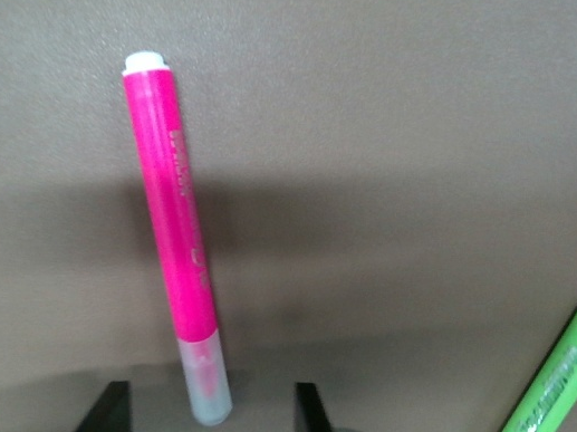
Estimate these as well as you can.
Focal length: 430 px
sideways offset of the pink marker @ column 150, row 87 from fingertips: left: 0.017 m
